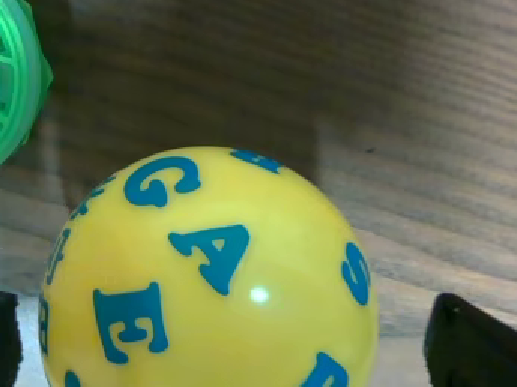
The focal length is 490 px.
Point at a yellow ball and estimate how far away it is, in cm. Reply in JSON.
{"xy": [209, 306], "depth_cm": 7.1}
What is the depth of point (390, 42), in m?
0.13
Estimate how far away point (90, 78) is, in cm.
12.1
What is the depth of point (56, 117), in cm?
12.1
